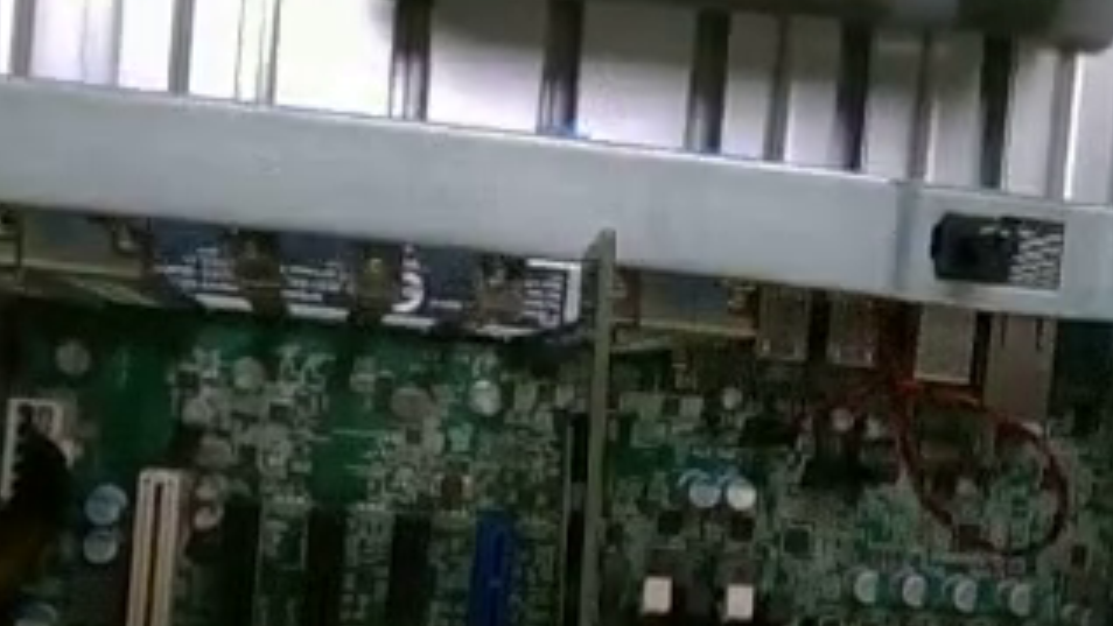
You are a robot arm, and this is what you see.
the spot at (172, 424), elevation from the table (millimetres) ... 19
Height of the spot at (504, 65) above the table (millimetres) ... 0
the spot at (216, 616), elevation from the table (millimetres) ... 20
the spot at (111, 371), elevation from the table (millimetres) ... 18
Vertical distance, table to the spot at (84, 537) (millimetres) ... 23
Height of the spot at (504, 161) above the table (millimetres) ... 172
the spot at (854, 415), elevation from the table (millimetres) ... 22
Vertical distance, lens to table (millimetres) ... 360
